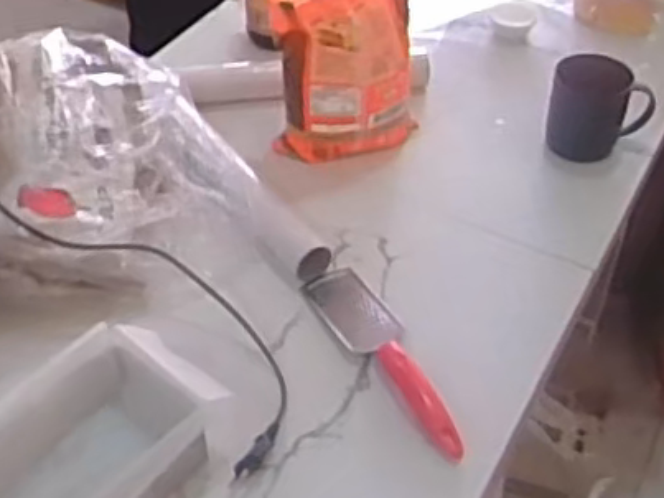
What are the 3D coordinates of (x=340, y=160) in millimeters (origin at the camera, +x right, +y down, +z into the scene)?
(9, -94, 1002)

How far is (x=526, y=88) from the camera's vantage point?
1019 mm

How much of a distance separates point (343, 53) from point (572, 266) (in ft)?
1.00

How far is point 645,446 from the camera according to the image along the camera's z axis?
63.15 inches

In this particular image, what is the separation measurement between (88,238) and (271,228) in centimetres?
16.7

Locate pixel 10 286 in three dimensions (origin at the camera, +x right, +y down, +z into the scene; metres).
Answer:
(-0.285, 0.033, 0.845)

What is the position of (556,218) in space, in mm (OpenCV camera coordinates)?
(241, -33, 998)

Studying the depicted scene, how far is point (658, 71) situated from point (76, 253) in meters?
0.72

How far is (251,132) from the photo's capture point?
111.3 cm

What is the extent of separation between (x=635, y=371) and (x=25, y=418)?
1.11 meters

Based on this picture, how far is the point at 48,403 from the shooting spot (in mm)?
735

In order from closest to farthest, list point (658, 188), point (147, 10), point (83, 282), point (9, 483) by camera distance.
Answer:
point (9, 483), point (83, 282), point (658, 188), point (147, 10)

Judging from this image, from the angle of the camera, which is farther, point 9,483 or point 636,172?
point 636,172

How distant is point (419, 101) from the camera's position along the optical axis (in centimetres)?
108.6

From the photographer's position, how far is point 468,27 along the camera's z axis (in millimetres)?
1195

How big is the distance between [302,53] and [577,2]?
1.486 ft

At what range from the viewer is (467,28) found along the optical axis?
1196 mm

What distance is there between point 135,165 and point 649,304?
39.85 inches

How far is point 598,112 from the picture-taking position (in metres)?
0.97

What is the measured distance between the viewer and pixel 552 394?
3.743ft

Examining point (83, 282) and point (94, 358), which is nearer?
point (94, 358)

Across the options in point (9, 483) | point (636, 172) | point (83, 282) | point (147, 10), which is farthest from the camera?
point (147, 10)

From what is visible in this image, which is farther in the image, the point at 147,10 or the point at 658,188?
the point at 147,10
